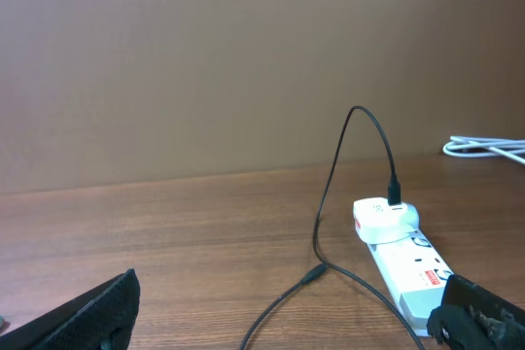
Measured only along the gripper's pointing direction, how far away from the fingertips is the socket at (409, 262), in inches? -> About 7 in.
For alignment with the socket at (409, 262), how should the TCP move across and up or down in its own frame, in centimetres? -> Shift 12 cm to the right and 15 cm down.
